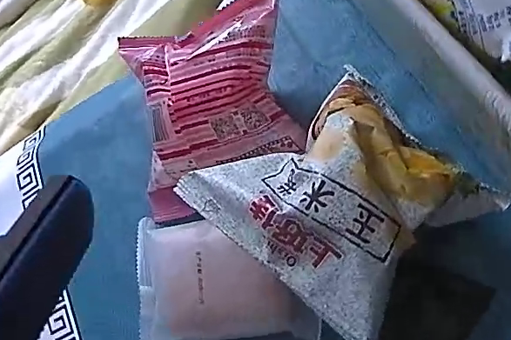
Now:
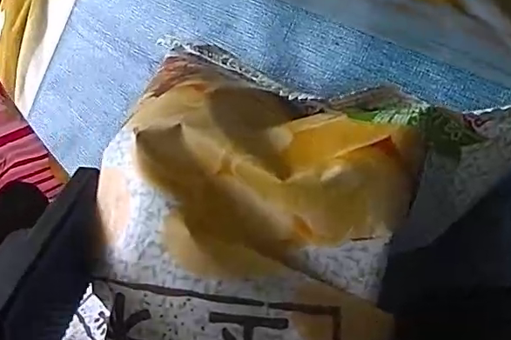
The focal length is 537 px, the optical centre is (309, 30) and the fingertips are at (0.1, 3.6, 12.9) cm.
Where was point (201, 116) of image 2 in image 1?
[380, 126]
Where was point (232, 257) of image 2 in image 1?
[373, 188]
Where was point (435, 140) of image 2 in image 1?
[460, 185]
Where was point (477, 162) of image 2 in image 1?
[472, 201]
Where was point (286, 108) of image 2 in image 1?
[402, 137]
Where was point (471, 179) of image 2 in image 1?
[469, 215]
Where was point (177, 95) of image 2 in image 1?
[368, 110]
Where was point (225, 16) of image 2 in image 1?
[376, 65]
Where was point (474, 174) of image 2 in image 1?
[472, 213]
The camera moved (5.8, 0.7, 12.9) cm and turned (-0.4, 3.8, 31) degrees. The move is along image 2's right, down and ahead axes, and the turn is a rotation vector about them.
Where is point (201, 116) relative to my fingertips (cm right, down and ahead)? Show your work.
In image 1: (380, 126)
Lens distortion: small
With the camera's turn undone = (380, 126) rotated by (0.4, -3.8, -31) degrees = (383, 81)
Shift in x = 383 − 201 = 182 px
Pixels from centre = 383 − 309 = 74 px
Depth = (focal length × move right − pixels from centre × move ahead) ÷ shift = (537 × 5.8 − 74 × 12.9) ÷ 182 = (3114.6 − 954.6) ÷ 182 = 2160 ÷ 182 = 11.9 cm
Right of the camera = (x − centre x) × depth ÷ focal length = (201 − 309) × 11.9 ÷ 537 = -2.4 cm
Down from the camera = (y − centre y) × depth ÷ focal length = (116 − 30) × 11.9 ÷ 537 = 1.9 cm
Offset = (right, down, depth) − fingertips = (-2.4, 1.9, 11.9) − (0.1, 3.6, 12.9) = (-2.5, -1.7, -1.0) cm
Between the fingers? no
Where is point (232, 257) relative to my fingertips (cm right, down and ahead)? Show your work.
In image 1: (373, 188)
Lens distortion: too large to triangulate
Depth ≈ 9.0 cm
Right of the camera ≈ -1.4 cm
Down from the camera ≈ 4.1 cm
Offset = (right, down, depth) − fingertips = (-1.4, 4.1, 9.0) − (0.1, 3.6, 12.9) = (-1.5, 0.5, -3.9) cm
Between the fingers? maybe
